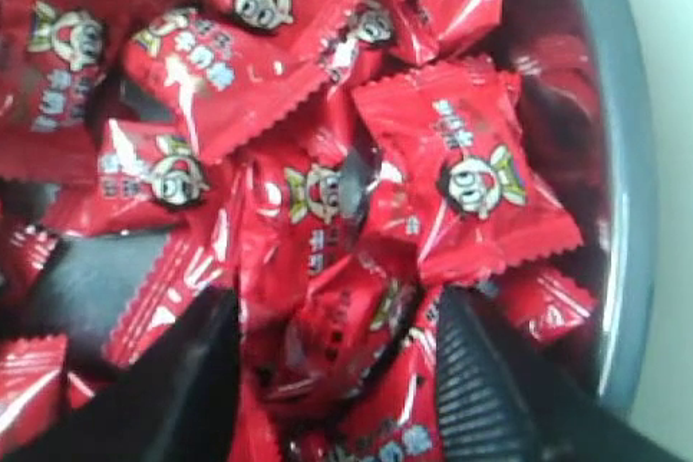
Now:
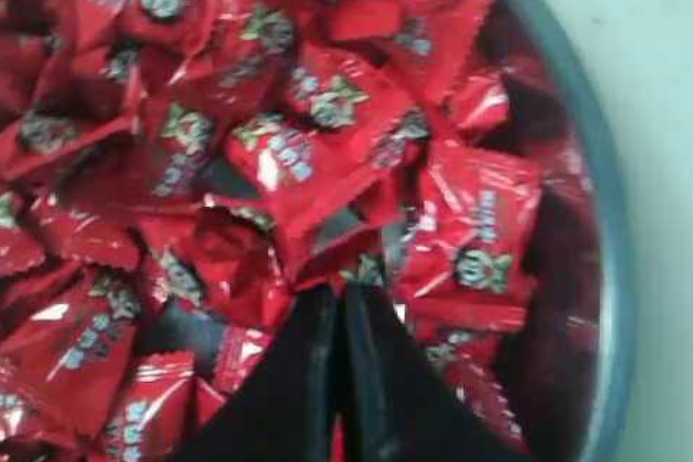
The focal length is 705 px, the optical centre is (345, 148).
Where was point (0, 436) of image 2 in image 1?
out of view
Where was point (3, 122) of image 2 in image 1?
out of view
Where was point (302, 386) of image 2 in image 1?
on the gripper
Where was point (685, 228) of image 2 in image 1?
out of view
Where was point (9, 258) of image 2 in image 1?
out of view
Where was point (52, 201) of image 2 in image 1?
out of view
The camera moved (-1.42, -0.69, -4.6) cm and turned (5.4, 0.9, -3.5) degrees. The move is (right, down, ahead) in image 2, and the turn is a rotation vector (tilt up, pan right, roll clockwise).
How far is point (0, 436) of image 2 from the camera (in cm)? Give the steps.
In image 1: out of view, so can't triangulate
Estimated depth ≈ 16.0 cm
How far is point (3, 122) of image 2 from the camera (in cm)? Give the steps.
In image 1: out of view, so can't triangulate
Estimated depth ≈ 16.8 cm
